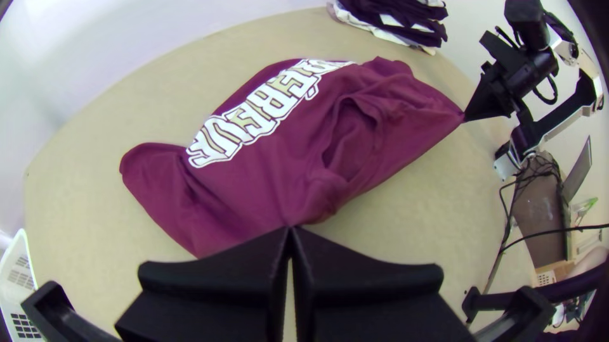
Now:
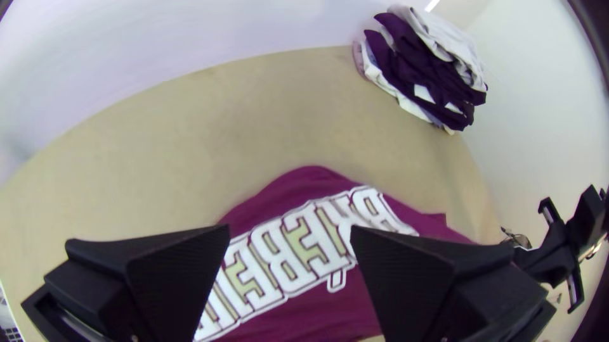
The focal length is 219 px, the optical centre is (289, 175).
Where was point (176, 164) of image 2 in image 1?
[199, 80]
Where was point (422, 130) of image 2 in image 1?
[403, 53]
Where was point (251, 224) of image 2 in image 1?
[256, 87]
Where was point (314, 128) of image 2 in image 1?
[301, 50]
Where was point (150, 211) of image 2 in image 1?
[179, 108]
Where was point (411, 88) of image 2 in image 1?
[378, 19]
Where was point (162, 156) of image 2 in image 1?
[188, 78]
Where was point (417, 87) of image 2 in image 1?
[382, 16]
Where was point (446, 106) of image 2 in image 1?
[415, 26]
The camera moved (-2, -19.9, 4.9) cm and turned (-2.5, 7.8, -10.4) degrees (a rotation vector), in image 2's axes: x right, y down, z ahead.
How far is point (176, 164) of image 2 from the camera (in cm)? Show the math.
Match in image 1: (199, 80)
Lens distortion: too large to triangulate
Estimated depth ~ 25.9 cm
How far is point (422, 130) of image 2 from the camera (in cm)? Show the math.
Match in image 1: (403, 53)
Lens distortion: too large to triangulate
Estimated depth ~ 44.6 cm
